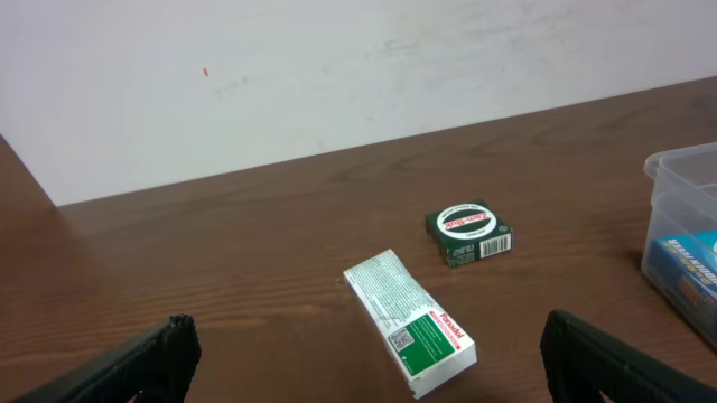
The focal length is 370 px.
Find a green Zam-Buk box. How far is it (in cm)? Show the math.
Position in the image: (472, 234)
Edge pixels: (436, 242), (502, 221)
Apparent size = √((502 - 436)² + (242 - 221)²) = 69 px
Physical size ≈ 6.5 cm
Distance from the camera = focal length · physical size / apparent size = 370 · 6.5 / 69 = 34.9 cm
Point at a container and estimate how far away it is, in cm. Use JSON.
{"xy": [680, 247], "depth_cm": 25.2}
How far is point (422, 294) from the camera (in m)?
0.277
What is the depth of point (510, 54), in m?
0.545
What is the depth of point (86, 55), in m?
0.523
